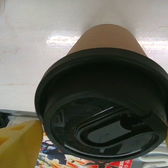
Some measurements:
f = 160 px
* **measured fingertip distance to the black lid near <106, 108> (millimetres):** 24
